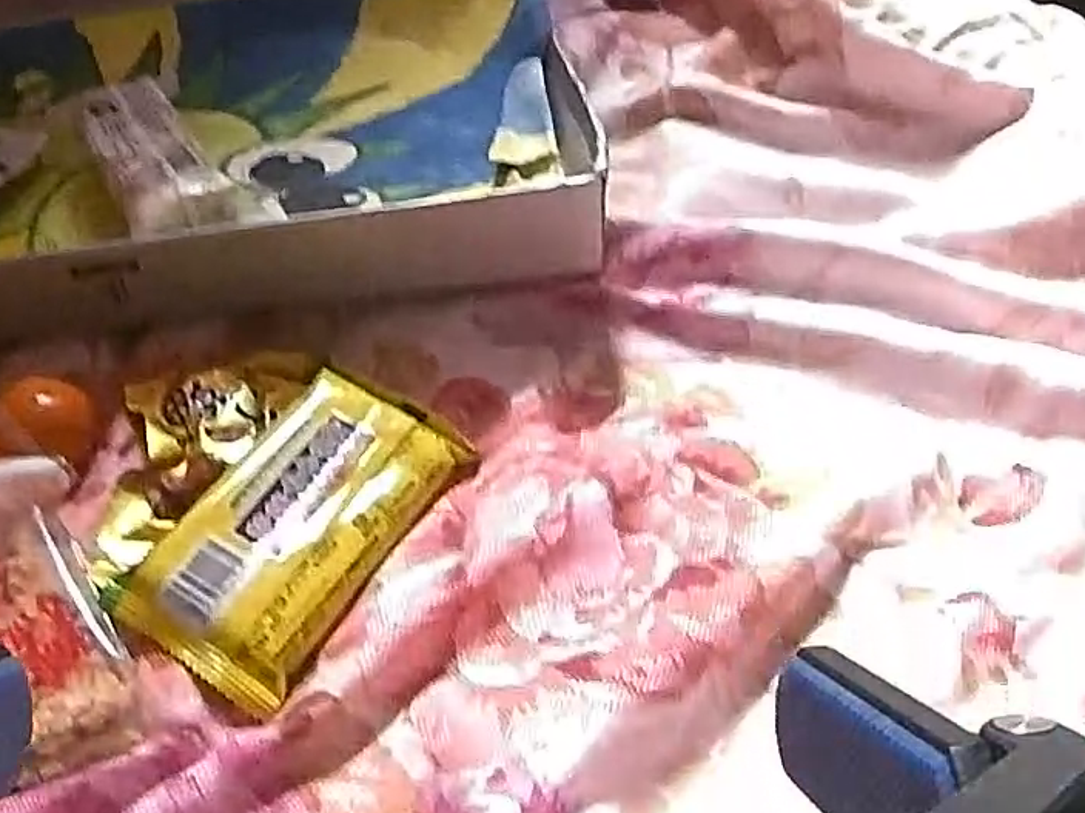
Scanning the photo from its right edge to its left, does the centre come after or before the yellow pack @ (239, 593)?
before
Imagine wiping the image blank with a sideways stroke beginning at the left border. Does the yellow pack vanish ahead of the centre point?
yes
